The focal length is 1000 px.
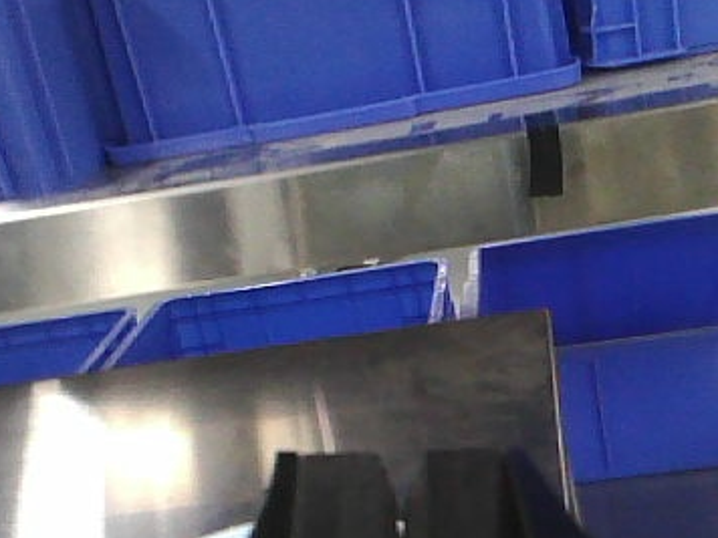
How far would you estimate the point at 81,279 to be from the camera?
594 mm

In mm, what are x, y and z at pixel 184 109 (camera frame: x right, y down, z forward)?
(-117, -108, 681)

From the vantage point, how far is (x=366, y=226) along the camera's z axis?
1.850 feet

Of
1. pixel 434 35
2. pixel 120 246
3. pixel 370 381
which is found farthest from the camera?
pixel 434 35

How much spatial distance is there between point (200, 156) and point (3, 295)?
160mm

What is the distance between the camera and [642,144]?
0.527 m

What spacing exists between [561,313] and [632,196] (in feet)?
2.621

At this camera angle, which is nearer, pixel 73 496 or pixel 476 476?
pixel 476 476

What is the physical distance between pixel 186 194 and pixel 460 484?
0.483 meters

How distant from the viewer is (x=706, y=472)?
111.2 cm

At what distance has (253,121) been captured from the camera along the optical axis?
677 mm

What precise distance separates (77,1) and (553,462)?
0.444m

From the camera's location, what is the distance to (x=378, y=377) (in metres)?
0.531

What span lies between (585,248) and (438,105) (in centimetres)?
70.5

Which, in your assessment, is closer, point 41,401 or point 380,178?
point 380,178

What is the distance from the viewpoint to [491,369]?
512mm

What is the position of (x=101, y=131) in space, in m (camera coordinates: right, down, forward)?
(-0.173, -0.093, 0.684)

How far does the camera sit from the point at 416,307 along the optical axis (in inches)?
53.12

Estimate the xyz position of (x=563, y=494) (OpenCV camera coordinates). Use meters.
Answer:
(0.083, 0.091, 0.404)

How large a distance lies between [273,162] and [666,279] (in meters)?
0.832

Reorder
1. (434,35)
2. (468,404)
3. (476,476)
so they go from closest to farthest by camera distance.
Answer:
(476,476), (468,404), (434,35)

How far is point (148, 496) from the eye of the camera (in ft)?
1.560

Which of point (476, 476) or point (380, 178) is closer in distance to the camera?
point (476, 476)
